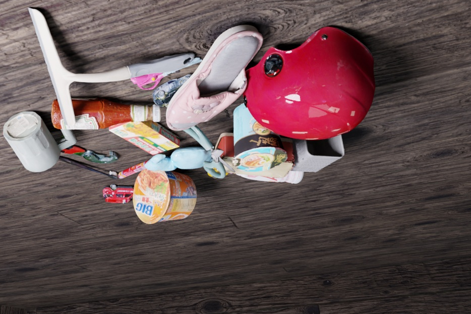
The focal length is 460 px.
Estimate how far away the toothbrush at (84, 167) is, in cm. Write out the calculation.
Opposite edges: (58, 158), (116, 175)
True size across the view: about 15.3 cm
Size in pixels = sqrt((116 - 58)^2 + (175 - 158)^2) = 60 px
Depth = focal length * true size / size in pixels = 460 * 15.3 / 60 = 117.3 cm
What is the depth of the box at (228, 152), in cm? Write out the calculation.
Opposite edges: (215, 147), (294, 155)
True size across the view: about 17.8 cm
Size in pixels = sqrt((294 - 215)^2 + (155 - 147)^2) = 79 px
Depth = focal length * true size / size in pixels = 460 * 17.8 / 79 = 103.6 cm
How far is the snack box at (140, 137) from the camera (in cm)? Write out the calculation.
Opposite edges: (108, 128), (179, 146)
True size across the view: about 16.0 cm
Size in pixels = sqrt((179 - 108)^2 + (146 - 128)^2) = 73 px
Depth = focal length * true size / size in pixels = 460 * 16.0 / 73 = 100.8 cm
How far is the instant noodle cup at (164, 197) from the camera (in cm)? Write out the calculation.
Opposite edges: (132, 196), (196, 196)
True size across the view: about 16.8 cm
Size in pixels = 196 - 132 = 64 px
Depth = focal length * true size / size in pixels = 460 * 16.8 / 64 = 120.8 cm
